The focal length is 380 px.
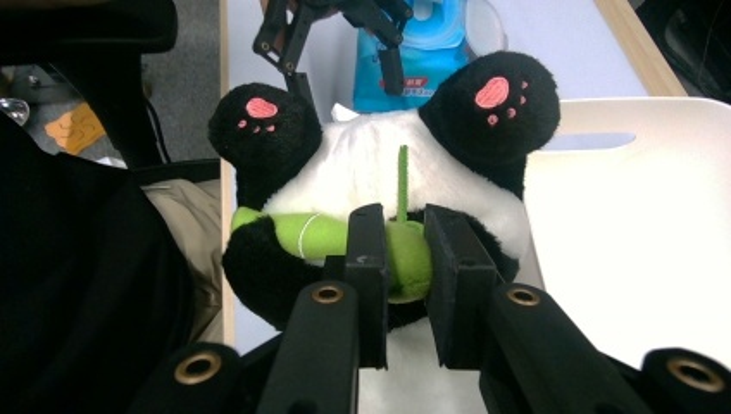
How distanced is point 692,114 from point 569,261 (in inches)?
5.85

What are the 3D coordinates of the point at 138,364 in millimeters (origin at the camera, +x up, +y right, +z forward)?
(-155, -223, 366)

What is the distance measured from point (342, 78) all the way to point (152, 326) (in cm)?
34.1

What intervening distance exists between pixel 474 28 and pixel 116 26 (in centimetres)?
39.3

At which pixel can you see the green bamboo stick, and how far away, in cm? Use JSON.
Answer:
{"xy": [397, 254], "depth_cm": 9.3}

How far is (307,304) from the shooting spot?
0.067 meters

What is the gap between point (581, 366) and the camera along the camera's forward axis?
0.053 meters

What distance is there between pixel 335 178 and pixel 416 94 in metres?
0.289

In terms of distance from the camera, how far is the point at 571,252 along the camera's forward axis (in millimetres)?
350

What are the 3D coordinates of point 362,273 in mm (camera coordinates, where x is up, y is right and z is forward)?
(-13, -1, 74)

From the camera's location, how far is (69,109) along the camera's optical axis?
48.45 inches

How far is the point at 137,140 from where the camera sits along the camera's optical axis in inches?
22.35

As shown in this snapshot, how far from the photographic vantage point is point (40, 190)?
31.0 centimetres

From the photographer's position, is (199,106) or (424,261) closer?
(424,261)

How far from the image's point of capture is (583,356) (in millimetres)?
55

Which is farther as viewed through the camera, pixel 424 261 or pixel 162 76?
pixel 162 76

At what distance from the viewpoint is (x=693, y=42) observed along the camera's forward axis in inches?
55.87

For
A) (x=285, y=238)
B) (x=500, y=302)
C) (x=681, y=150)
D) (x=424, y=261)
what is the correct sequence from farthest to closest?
(x=681, y=150), (x=285, y=238), (x=424, y=261), (x=500, y=302)
